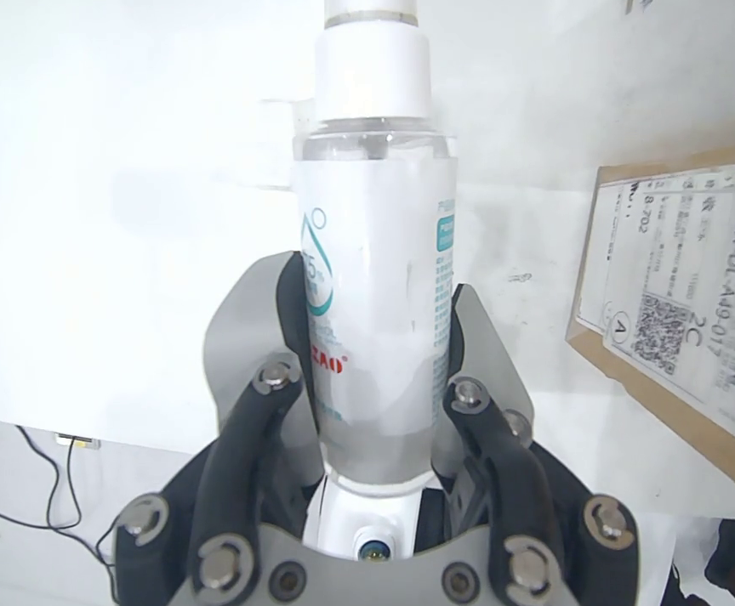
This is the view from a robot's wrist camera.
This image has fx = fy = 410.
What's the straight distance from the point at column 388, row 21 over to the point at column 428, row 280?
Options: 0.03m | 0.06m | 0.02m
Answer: 0.06m
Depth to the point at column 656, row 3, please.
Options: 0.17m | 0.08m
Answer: 0.17m
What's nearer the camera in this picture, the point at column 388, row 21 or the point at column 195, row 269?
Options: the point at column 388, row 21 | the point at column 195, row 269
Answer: the point at column 388, row 21
